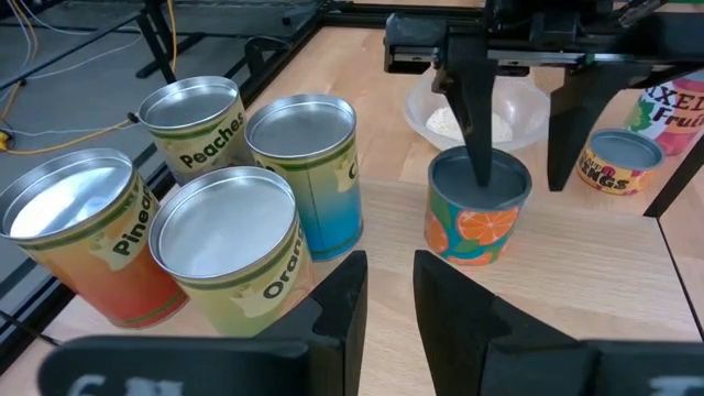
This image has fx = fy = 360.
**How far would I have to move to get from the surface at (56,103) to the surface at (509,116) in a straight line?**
321.4 cm

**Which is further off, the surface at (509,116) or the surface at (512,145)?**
the surface at (509,116)

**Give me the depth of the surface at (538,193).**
35.5 cm

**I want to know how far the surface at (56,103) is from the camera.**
254.4 cm

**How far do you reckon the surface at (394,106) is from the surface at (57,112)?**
293.6 cm

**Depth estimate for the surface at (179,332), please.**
23.2 cm

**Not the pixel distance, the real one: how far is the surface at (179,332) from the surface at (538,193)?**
33.6 cm

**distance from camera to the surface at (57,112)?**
245.3 cm

